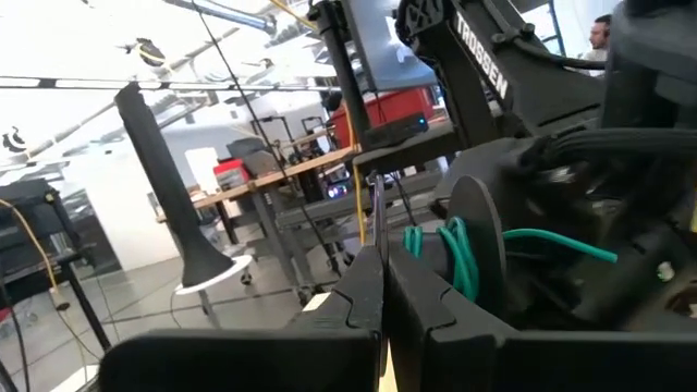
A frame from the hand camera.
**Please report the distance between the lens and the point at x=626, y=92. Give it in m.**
0.146

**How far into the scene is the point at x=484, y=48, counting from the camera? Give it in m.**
0.271

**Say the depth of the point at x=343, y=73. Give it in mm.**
903

